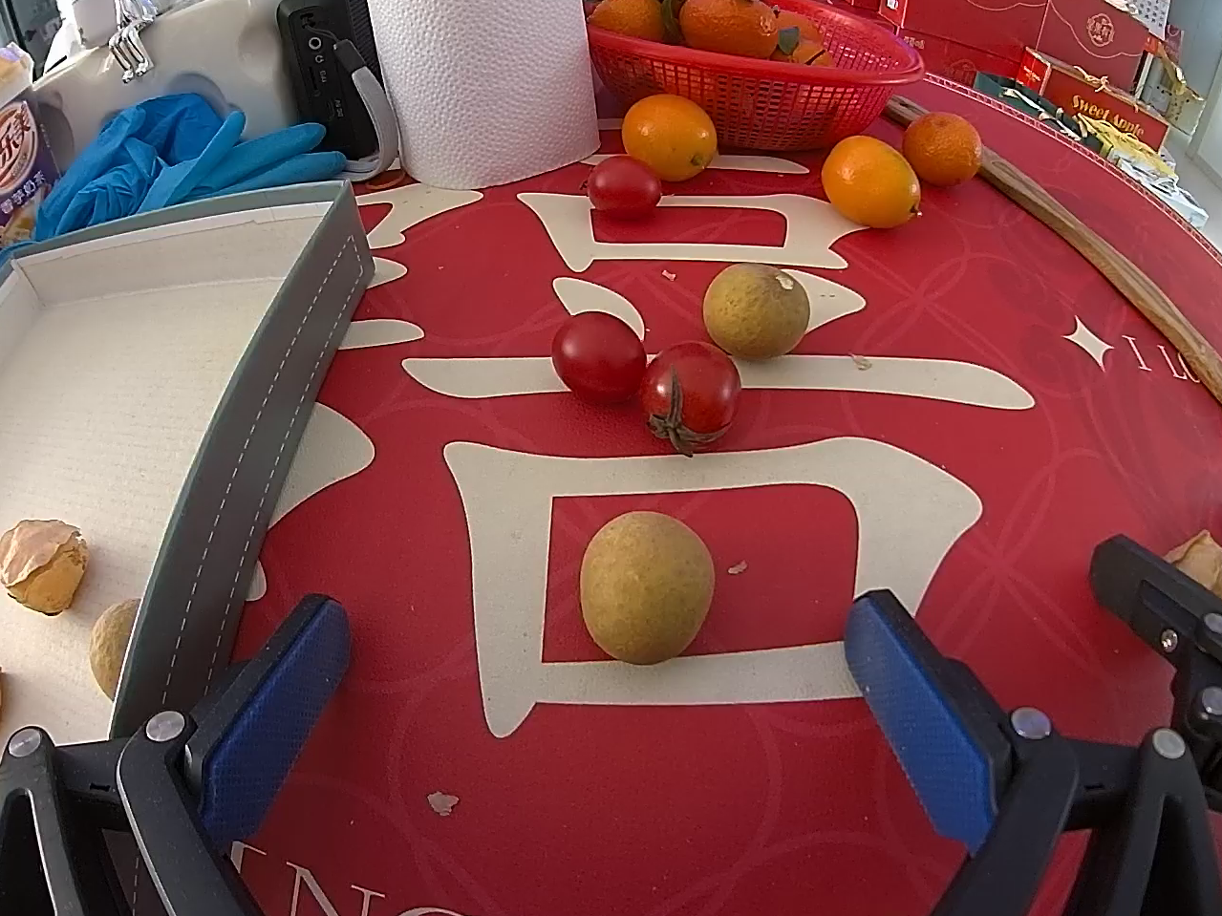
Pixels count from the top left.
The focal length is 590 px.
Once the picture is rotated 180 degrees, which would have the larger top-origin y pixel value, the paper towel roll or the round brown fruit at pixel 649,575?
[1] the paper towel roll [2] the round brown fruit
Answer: 1
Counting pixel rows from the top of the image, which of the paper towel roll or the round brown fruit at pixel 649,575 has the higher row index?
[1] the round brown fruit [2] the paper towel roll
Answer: 1
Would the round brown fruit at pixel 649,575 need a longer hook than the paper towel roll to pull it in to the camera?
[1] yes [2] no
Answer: 2
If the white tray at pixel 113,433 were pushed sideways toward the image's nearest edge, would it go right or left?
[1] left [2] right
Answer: 1
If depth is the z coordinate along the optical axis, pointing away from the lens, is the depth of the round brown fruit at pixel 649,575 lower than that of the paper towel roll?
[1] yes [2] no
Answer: 1
